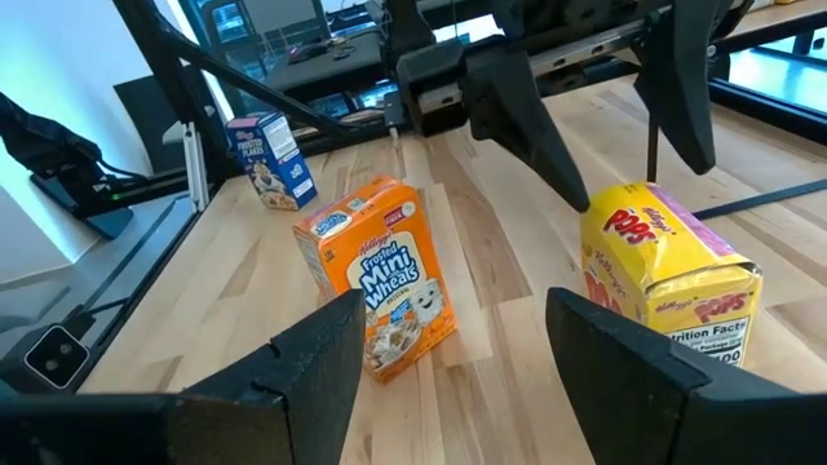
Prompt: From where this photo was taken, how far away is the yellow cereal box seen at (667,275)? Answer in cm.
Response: about 15.3 cm

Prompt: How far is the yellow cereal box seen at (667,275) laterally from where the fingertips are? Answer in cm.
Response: right by 7.9 cm

